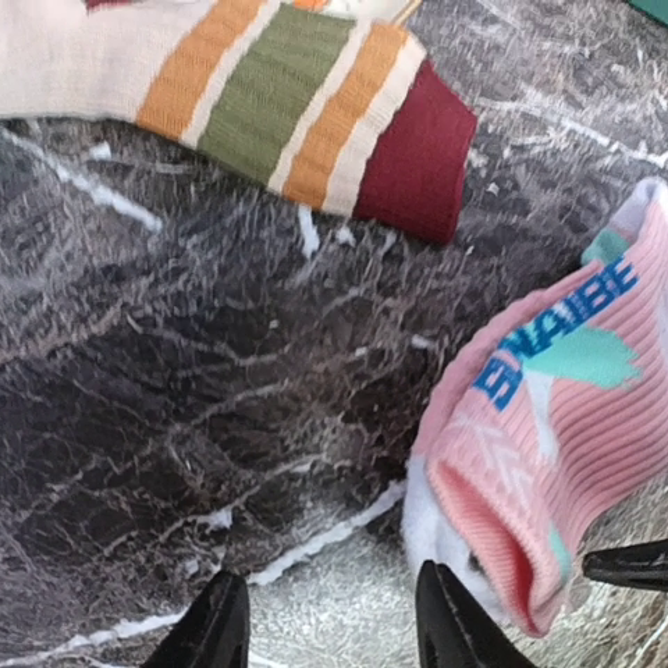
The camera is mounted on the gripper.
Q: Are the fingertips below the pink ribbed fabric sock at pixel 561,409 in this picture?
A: yes
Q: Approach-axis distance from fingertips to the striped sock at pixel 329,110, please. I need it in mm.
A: 119 mm
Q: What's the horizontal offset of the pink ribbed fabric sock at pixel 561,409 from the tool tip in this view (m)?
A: 0.085 m right
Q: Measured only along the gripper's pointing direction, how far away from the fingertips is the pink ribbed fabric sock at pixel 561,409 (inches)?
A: 2.8 in
